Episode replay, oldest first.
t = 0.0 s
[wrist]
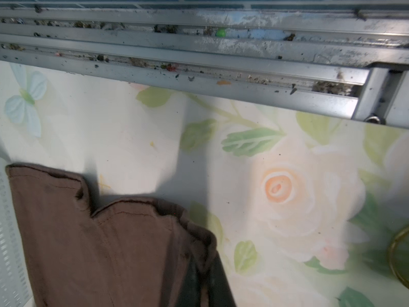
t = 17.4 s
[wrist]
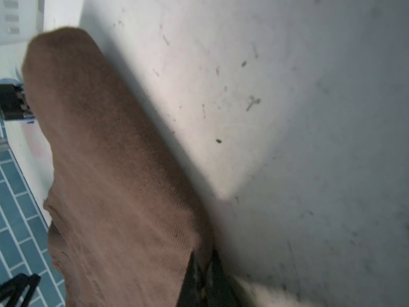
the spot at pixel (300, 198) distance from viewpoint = 6 centimeters.
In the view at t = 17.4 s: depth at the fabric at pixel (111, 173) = 9 centimeters.
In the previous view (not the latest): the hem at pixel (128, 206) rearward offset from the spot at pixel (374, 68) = 7 centimeters.
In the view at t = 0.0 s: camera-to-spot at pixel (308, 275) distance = 15 centimeters.
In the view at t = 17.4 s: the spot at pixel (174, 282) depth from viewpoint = 10 centimeters.
